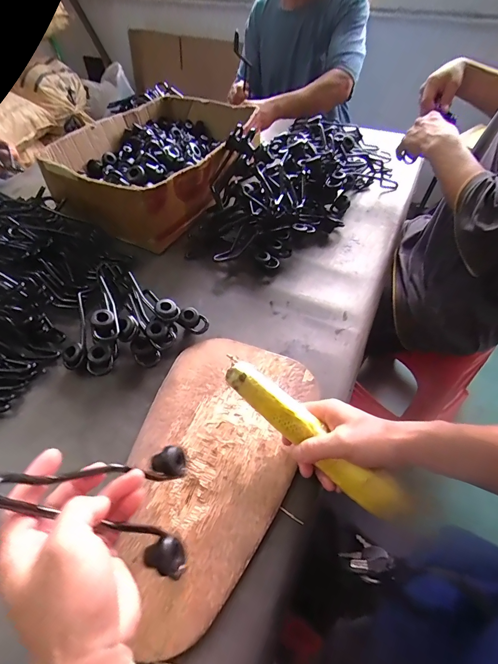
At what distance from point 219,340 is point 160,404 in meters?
0.131

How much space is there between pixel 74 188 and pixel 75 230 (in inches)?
3.26

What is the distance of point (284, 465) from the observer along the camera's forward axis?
399 mm

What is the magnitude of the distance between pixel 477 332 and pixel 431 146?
0.394 meters

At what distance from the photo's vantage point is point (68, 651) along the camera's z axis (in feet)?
0.593

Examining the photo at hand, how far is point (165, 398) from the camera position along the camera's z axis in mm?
460

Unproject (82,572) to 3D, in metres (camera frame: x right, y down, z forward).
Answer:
(-0.097, 0.140, 0.199)

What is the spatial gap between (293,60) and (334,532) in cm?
129.7

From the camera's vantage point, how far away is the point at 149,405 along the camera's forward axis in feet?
1.549

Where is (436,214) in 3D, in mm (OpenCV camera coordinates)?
(416, -261, 754)

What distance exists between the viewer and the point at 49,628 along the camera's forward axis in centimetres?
18.4

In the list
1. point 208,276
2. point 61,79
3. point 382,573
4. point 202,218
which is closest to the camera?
point 382,573

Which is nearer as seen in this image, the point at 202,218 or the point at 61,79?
the point at 202,218

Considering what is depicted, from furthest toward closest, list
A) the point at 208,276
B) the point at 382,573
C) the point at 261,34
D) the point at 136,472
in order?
the point at 261,34 > the point at 208,276 > the point at 382,573 > the point at 136,472

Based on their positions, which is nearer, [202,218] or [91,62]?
[202,218]

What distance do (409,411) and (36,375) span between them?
105.9cm

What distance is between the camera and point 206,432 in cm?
43.0

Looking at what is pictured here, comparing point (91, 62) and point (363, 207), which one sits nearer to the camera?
point (363, 207)

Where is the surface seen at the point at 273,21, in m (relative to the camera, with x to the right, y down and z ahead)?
(0.077, -0.963, 1.055)

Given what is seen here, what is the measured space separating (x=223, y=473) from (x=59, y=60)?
2.324 m

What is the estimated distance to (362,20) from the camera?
0.915m

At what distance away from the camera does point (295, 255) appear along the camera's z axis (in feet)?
2.174

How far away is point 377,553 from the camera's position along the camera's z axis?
44.4 cm
